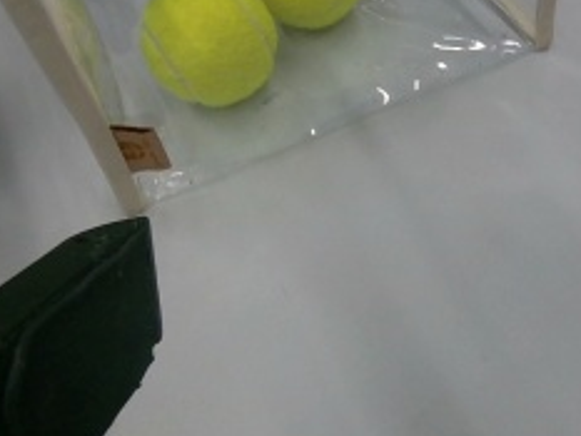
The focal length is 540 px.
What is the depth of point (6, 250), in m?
0.26
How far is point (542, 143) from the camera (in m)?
0.28
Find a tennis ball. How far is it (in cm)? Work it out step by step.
Location: (208, 36)
Opposite edges: (144, 27), (274, 49)
Span in pixels = sqrt((274 - 144)^2 + (49 - 27)^2) = 132 px
Physical span: about 6.0 cm
Depth = focal length * physical span / span in pixels = 540 * 6.0 / 132 = 24.5 cm
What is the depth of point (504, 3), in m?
0.33
